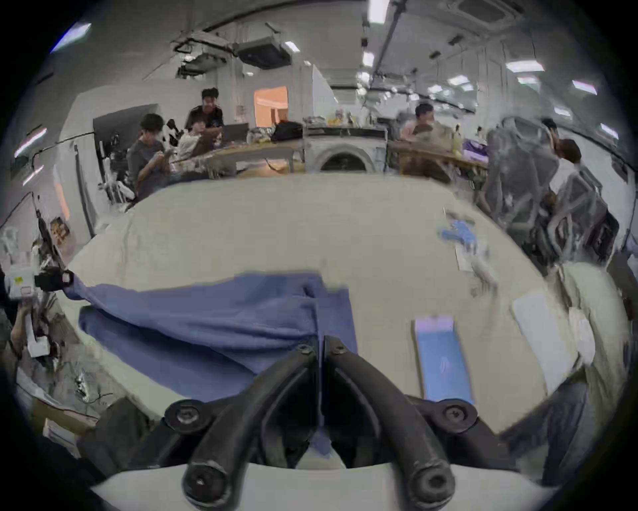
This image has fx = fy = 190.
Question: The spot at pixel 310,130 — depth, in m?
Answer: 1.148 meters.

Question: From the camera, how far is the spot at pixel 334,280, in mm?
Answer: 330 millimeters.

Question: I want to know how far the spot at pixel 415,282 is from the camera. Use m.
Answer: 0.315 meters.

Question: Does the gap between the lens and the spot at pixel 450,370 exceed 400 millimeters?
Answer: No.

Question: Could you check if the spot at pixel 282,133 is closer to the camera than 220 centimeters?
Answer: Yes.

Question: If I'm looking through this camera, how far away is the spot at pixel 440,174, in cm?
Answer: 162.5 centimeters.

